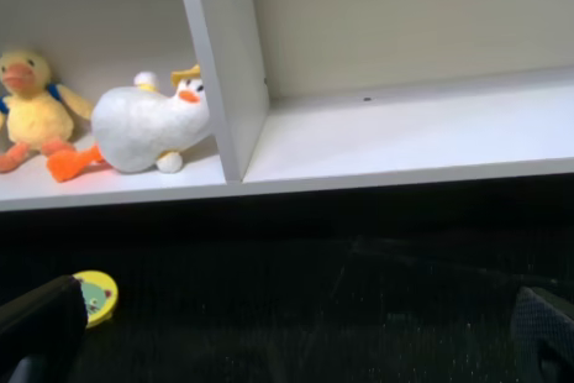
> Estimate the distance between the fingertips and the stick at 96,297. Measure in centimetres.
4.2
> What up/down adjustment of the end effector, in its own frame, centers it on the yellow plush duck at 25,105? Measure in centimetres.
down 7.3
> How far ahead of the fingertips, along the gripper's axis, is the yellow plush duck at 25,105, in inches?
12.8
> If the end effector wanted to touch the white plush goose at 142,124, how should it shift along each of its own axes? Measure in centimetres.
left 11.9, down 5.9, forward 24.3
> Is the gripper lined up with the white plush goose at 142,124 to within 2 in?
no
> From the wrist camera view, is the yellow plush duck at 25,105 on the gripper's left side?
yes
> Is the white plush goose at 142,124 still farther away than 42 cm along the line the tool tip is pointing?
no
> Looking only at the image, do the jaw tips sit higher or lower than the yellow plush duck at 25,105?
lower
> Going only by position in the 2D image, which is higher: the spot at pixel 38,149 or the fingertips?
the spot at pixel 38,149
